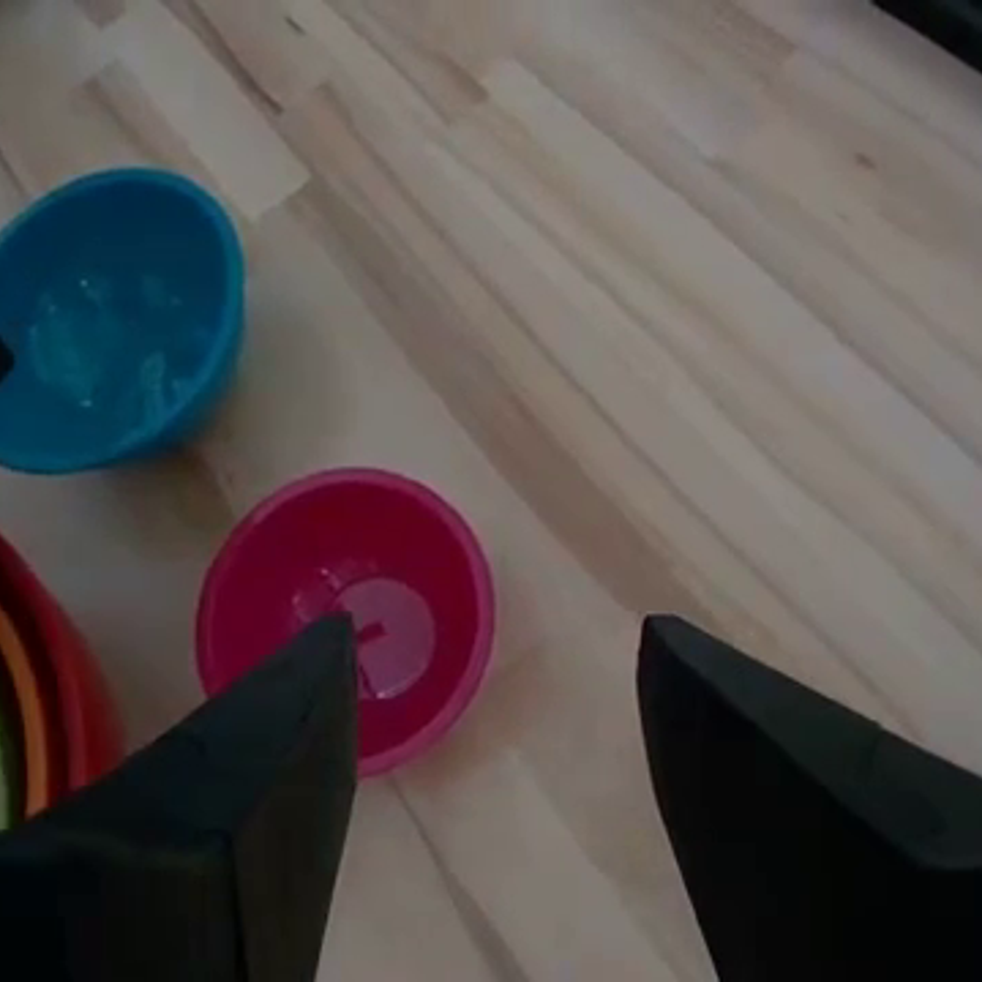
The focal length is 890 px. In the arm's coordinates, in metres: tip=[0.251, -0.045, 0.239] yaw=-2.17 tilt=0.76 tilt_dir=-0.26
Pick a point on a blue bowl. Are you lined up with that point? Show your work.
Blue bowl: at (107, 282)
Going straight down, the gripper lands at: (631, 763)
Offset right in the image ≈ -0.236 m
Offset up in the image ≈ 0.231 m
Image right, in the arm's axes = (cos(yaw), sin(yaw)) = (cos(-2.17), sin(-2.17)) = (-0.564, -0.826)
Image up, in the arm's axes = (-sin(yaw), cos(yaw)) = (0.826, -0.564)
Move = offset right · image right + offset up · image up = -0.236 · (-0.564, -0.826) + 0.231 · (0.826, -0.564) = (0.324, 0.065) m
New position = tip + move = (0.251, -0.045) + (0.324, 0.065) = (0.575, 0.020) m
Distance to move = √(0.324² + 0.065²) = 0.330 m
Lined up (within 0.02 m)? 0.330 ≥ 0.02, so no
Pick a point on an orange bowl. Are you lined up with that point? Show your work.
Orange bowl: at (15, 658)
Going straight down, the gripper lands at: (631, 763)
Offset right in the image ≈ -0.195 m
Offset up in the image ≈ 0.030 m
Image right, in the arm's axes = (cos(yaw), sin(yaw)) = (cos(-2.17), sin(-2.17)) = (-0.564, -0.826)
Image up, in the arm's axes = (-sin(yaw), cos(yaw)) = (0.826, -0.564)
Move = offset right · image right + offset up · image up = -0.195 · (-0.564, -0.826) + 0.030 · (0.826, -0.564) = (0.135, 0.144) m
New position = tip + move = (0.251, -0.045) + (0.135, 0.144) = (0.386, 0.099) m
Distance to move = √(0.135² + 0.144²) = 0.197 m
Lined up (within 0.02 m)? 0.197 ≥ 0.02, so no
